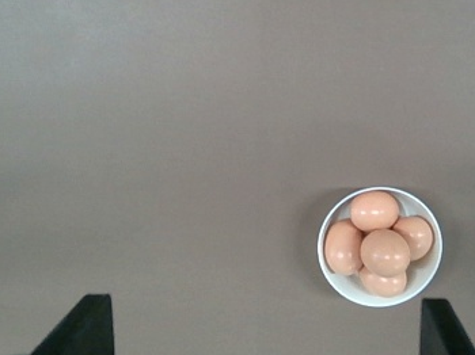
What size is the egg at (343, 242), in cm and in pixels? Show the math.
Real size ~ 5.1 cm
Edge pixels: (342, 274), (344, 220)
Apparent size = sqrt((344 - 342)**2 + (274 - 220)**2) = 54 px
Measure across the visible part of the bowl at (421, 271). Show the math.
Real size ~ 12.1 cm
Edge pixels: (318, 247), (441, 247)
Apparent size = 441 - 318 = 123 px
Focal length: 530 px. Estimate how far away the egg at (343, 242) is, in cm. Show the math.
Distance = focal length * real size / apparent size = 530 * 5.1 / 54 = 50.1 cm
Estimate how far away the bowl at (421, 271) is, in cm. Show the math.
Distance = focal length * real size / apparent size = 530 * 12.1 / 123 = 52.1 cm
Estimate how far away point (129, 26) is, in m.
0.528
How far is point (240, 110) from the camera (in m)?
0.536
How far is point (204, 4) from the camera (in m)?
0.526
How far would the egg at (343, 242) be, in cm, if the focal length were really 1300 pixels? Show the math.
Distance = focal length * real size / apparent size = 1300 * 5.1 / 54 = 122.8 cm
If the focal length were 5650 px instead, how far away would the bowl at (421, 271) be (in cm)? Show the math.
Distance = focal length * real size / apparent size = 5650 * 12.1 / 123 = 555.8 cm
